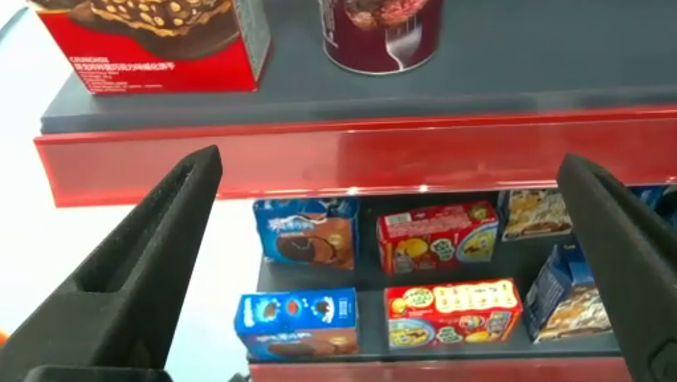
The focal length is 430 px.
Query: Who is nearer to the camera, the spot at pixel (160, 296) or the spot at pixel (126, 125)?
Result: The spot at pixel (160, 296).
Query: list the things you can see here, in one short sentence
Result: red and blue snack boxes, a maroon can, dark shelves with red edges and two dark gripper fingers.
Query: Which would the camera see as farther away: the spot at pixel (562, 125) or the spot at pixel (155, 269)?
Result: The spot at pixel (562, 125).
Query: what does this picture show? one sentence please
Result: a gripper with two dark fingers is facing store-style shelves stocked with packaged snacks, with more items on the shelf above.
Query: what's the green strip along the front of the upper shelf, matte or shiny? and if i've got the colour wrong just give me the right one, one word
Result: red
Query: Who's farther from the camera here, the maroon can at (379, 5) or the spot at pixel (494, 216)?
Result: The spot at pixel (494, 216).
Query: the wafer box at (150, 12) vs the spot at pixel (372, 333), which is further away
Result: The spot at pixel (372, 333).
